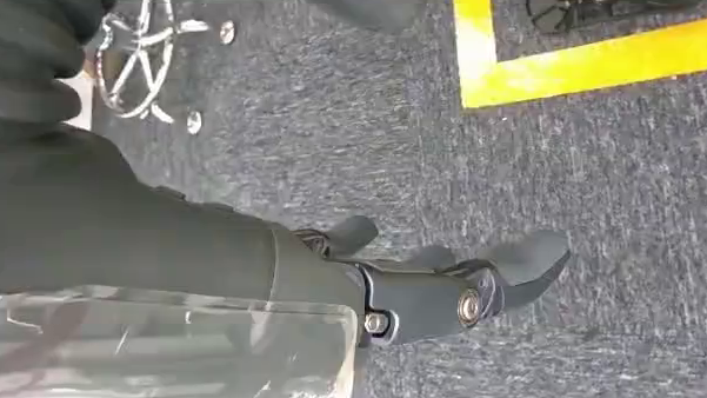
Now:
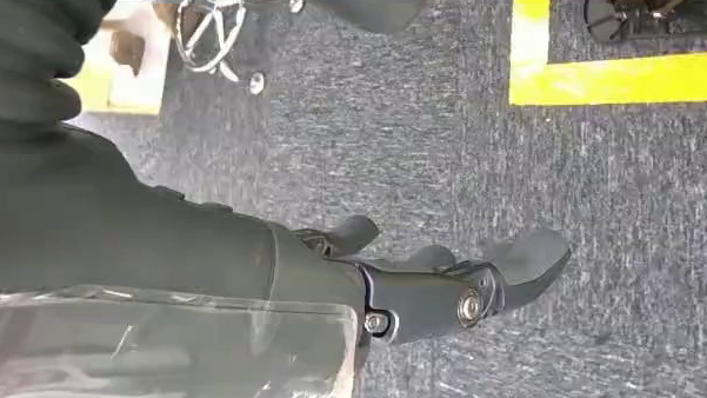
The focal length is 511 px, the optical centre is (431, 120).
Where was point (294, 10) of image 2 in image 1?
[226, 40]
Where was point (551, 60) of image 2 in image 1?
[500, 58]
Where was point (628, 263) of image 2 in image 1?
[605, 251]
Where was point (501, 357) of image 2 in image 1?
[490, 371]
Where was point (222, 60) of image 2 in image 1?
[153, 102]
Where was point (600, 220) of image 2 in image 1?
[571, 213]
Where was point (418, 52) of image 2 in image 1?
[362, 68]
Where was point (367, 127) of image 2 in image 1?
[319, 152]
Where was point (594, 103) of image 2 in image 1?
[549, 95]
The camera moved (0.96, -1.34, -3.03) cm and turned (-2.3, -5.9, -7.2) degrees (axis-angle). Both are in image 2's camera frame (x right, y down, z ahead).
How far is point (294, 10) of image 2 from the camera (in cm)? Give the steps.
Same point in image 1: (226, 40)
Lens distortion: small
With the camera's turn undone = (226, 40) rotated by (2.3, 5.9, 7.2) degrees = (296, 1)
Shift in y = 1 - 10 = -9 px, too small to triangulate
Estimated depth ≈ 112.5 cm
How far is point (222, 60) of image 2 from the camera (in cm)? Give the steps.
Same point in image 1: (153, 102)
Lens distortion: small
With the camera's turn undone = (153, 102) rotated by (2.3, 5.9, 7.2) degrees = (222, 53)
Shift in y = 53 - 60 = -7 px, too small to triangulate
Estimated depth ≈ 119.7 cm
